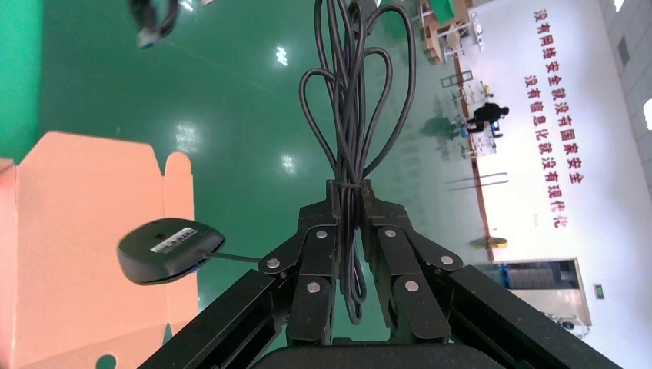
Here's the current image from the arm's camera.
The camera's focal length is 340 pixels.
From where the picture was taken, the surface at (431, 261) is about 99 millimetres away.
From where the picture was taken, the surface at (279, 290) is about 98 millimetres away.
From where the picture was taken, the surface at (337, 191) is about 144 millimetres away.
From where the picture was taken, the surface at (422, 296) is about 84 millimetres away.
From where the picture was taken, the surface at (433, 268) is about 98 millimetres away.
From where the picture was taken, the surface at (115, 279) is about 431 millimetres away.
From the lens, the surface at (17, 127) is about 427 millimetres away.
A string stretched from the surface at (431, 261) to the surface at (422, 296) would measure 17 millimetres.
